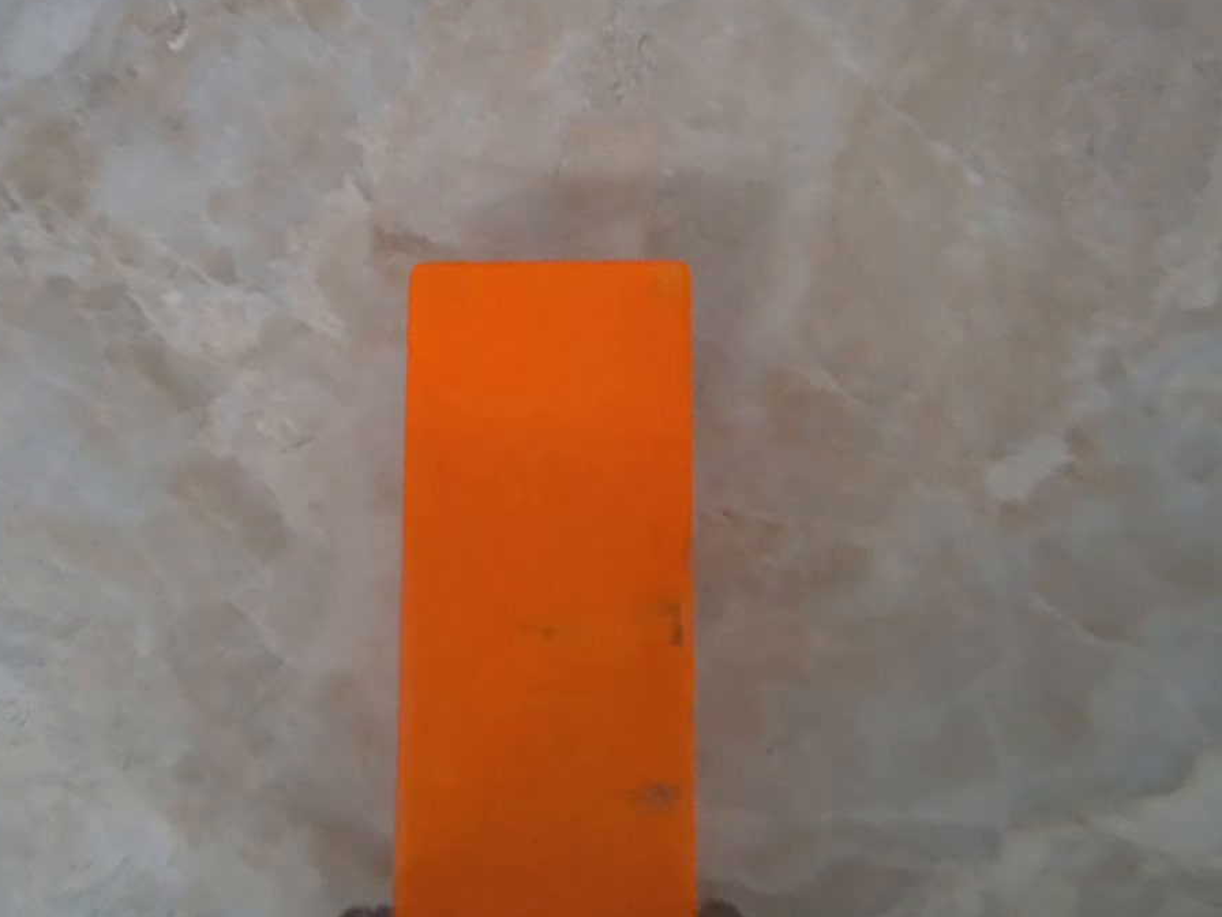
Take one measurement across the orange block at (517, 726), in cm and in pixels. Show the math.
Real span ≈ 3.1 cm
Opposite edges: (398, 726), (691, 728)
Apparent span = √((691 − 398)² + (728 − 726)²) = 293 px
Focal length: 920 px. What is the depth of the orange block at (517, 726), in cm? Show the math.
Distance from the camera = focal length × real span ÷ apparent span = 920 × 3.1 ÷ 293 = 9.7 cm
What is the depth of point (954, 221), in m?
0.115
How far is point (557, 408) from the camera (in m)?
0.098
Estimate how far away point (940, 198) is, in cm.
11.6
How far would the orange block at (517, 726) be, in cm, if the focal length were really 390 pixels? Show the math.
Distance from the camera = focal length × real span ÷ apparent span = 390 × 3.1 ÷ 293 = 4.1 cm
